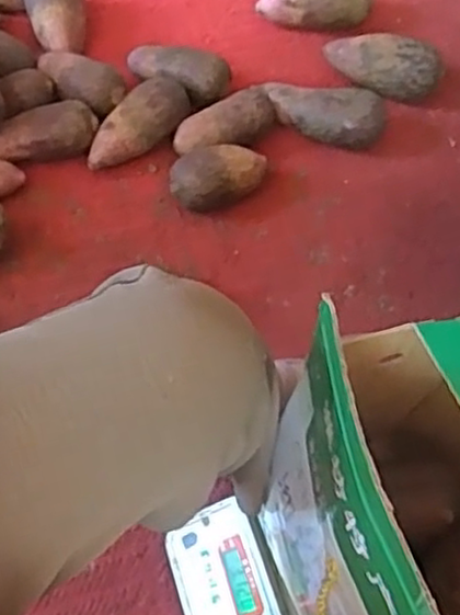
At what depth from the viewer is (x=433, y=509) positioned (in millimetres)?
597

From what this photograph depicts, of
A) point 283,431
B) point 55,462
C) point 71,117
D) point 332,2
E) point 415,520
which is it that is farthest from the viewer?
point 332,2

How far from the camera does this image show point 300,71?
1043 millimetres

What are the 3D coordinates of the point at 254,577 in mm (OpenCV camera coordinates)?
(20, 235, 665)

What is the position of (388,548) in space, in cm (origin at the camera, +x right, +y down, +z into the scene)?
(6.8, 10.4, 33.3)

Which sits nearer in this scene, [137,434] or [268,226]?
[137,434]

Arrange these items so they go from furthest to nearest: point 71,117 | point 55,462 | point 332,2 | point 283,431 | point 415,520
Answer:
1. point 332,2
2. point 71,117
3. point 415,520
4. point 283,431
5. point 55,462

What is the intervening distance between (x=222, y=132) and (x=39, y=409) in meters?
0.67

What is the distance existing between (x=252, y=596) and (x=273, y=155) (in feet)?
1.82

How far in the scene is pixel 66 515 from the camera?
1.109ft

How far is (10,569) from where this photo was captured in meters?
0.34

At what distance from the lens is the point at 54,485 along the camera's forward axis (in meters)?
0.33

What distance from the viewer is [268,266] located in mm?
907

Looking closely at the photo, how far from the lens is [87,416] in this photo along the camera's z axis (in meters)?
0.33

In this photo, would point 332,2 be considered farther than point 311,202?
Yes

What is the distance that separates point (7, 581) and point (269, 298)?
575mm

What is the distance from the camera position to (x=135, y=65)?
38.92 inches

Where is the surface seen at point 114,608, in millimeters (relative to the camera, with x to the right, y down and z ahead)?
(-108, 280, 701)

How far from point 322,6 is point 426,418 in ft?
2.22

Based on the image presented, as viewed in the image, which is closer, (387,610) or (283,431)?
(387,610)

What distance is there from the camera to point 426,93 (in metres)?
1.04

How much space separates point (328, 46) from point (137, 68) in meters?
0.27

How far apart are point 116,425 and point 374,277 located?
61.5 centimetres
